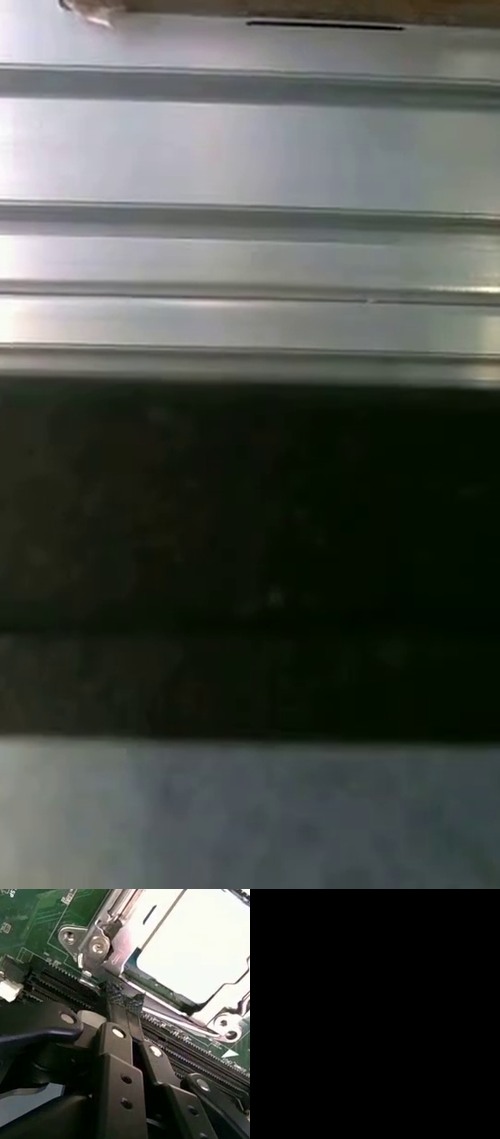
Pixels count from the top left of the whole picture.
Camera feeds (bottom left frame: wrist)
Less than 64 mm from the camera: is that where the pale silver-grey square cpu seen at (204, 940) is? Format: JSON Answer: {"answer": false}
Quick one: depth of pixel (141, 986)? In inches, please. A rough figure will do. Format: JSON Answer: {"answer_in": 6}
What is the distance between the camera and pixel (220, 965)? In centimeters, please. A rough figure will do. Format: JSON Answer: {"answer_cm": 15}
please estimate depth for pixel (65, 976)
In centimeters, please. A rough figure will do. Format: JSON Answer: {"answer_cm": 16}
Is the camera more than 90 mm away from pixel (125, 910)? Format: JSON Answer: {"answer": true}
